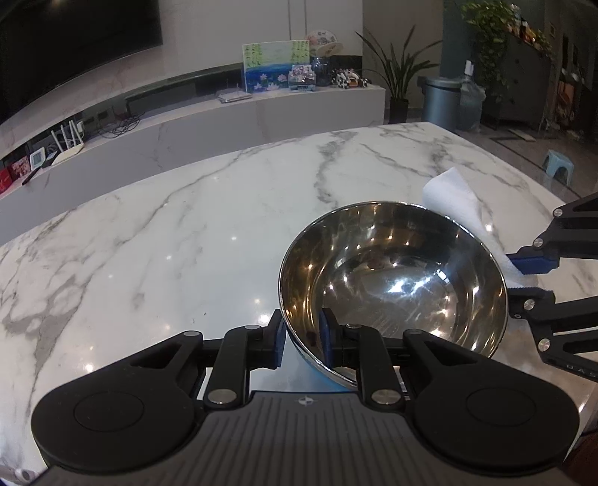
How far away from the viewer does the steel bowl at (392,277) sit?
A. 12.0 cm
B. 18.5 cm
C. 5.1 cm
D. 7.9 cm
B
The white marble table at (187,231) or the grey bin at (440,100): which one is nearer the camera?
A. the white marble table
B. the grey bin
A
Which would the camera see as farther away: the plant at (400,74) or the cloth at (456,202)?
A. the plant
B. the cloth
A
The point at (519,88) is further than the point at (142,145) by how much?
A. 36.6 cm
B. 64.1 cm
B
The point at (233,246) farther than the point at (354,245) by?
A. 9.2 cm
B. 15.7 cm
A
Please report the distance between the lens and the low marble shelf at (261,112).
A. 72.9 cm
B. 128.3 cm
B
